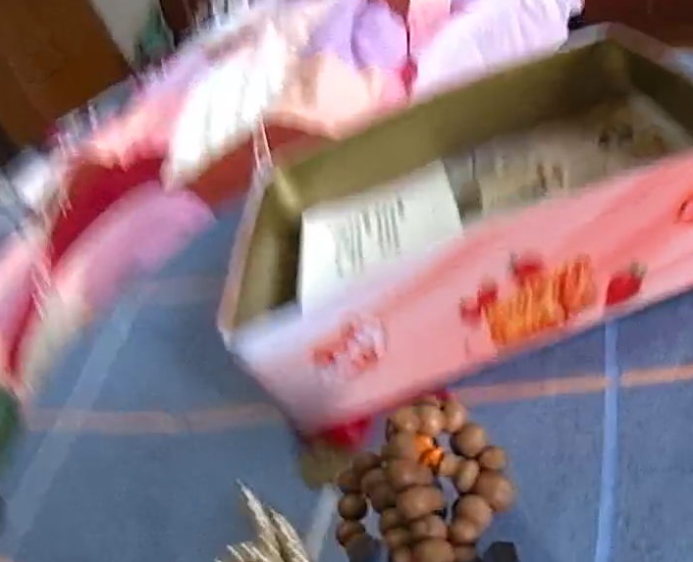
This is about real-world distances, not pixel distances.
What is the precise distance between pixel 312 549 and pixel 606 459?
95 millimetres

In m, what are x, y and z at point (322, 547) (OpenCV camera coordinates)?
(-0.009, 0.083, 0.175)

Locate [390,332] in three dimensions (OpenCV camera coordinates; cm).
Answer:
(1.4, 1.6, 18.9)

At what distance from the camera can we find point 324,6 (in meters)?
0.978

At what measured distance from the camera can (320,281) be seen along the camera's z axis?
0.283m

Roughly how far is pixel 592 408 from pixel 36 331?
2.459 feet

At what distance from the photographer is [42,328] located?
0.719 meters

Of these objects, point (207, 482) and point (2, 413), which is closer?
point (2, 413)

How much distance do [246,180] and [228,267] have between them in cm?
36.4

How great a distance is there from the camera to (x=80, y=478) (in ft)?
0.861

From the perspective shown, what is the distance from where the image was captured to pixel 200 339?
303mm

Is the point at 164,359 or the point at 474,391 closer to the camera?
the point at 474,391

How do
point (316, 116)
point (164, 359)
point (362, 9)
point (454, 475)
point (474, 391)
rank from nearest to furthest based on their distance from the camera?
point (454, 475) < point (474, 391) < point (164, 359) < point (316, 116) < point (362, 9)

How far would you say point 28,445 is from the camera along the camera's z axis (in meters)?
0.304

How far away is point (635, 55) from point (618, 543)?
0.735 feet

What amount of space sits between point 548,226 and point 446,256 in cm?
3.1

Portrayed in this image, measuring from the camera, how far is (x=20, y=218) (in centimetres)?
121.0

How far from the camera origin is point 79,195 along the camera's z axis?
90.1 cm

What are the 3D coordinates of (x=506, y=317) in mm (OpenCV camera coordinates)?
(50, 11, 186)

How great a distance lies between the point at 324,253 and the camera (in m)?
0.300

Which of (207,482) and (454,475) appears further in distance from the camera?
(207,482)

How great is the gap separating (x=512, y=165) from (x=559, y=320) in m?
0.126

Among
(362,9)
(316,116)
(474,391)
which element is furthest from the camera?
(362,9)
